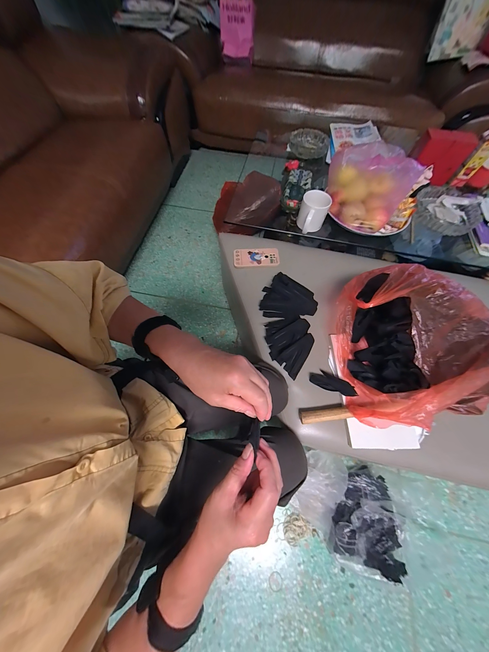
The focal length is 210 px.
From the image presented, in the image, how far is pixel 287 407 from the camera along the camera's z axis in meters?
0.54

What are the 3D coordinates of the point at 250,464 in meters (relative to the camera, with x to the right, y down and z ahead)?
(0.007, 0.159, 0.241)

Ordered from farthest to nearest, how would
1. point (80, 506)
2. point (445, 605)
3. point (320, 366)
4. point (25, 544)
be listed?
1. point (445, 605)
2. point (320, 366)
3. point (80, 506)
4. point (25, 544)

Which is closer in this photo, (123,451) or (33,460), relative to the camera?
(33,460)

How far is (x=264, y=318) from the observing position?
0.63m

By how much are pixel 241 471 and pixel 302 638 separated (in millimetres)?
866

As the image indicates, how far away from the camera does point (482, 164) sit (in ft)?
2.56

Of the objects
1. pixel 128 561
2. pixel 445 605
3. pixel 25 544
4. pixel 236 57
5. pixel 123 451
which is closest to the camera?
pixel 25 544

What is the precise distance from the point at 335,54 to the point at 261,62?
465 mm

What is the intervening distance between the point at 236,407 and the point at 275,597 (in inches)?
33.25

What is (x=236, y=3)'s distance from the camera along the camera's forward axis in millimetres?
997

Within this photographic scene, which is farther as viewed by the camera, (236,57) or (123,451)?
(236,57)

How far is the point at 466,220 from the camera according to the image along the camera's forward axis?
2.426ft

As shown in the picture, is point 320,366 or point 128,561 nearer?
point 128,561

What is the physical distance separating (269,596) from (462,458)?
70.0cm

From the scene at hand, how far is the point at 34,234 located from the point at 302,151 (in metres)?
1.08

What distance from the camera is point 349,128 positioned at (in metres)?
0.92

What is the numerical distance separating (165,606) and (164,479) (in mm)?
139

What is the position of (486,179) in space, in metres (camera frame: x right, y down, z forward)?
(0.957, -0.576, 0.826)

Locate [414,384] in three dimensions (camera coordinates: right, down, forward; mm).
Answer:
(383, 131, 471)

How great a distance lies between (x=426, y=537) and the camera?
65.0 cm

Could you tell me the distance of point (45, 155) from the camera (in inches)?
31.57

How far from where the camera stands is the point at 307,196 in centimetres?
65.6
